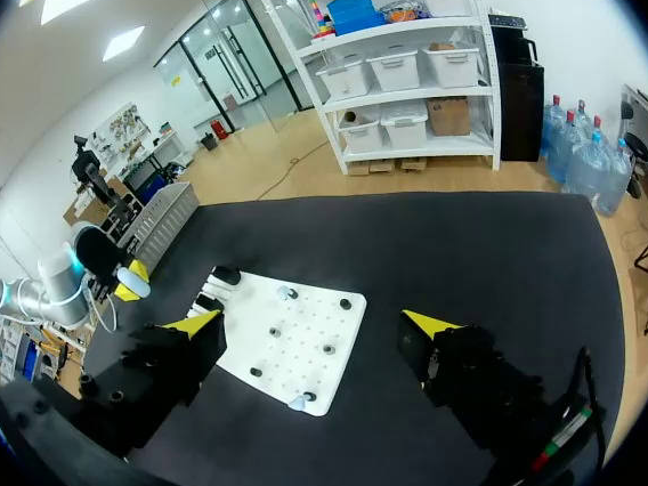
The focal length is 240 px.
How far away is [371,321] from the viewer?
275 millimetres

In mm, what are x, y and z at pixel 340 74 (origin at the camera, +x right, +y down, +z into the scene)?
(103, -998, 1182)

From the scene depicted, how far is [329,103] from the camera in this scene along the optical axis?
4.530 feet

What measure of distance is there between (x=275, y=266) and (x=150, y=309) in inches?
13.80

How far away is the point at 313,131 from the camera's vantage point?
263.0cm

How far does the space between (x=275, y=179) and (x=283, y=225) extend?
1.860 metres

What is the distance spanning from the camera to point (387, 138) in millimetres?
1558

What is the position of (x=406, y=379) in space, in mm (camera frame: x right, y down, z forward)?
(87, 145, 215)

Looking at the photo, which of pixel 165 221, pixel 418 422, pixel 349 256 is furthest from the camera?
pixel 165 221

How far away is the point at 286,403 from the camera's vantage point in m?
0.235

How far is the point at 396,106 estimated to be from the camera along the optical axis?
139.4 cm

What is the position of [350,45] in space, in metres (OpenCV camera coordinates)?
(0.204, -1.445, 1.321)

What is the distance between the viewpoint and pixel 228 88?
3224 mm

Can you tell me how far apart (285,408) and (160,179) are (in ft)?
13.708

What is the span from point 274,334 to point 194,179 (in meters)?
3.554

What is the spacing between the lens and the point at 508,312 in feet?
0.683

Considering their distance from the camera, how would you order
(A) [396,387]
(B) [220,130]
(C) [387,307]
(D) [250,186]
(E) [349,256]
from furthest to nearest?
1. (B) [220,130]
2. (D) [250,186]
3. (E) [349,256]
4. (C) [387,307]
5. (A) [396,387]

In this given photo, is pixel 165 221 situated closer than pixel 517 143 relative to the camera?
Yes

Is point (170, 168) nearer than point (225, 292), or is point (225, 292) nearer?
point (225, 292)

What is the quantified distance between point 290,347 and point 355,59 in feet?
5.148

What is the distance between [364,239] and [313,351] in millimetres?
180

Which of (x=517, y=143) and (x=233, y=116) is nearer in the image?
(x=517, y=143)

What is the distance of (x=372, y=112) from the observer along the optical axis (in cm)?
143.3
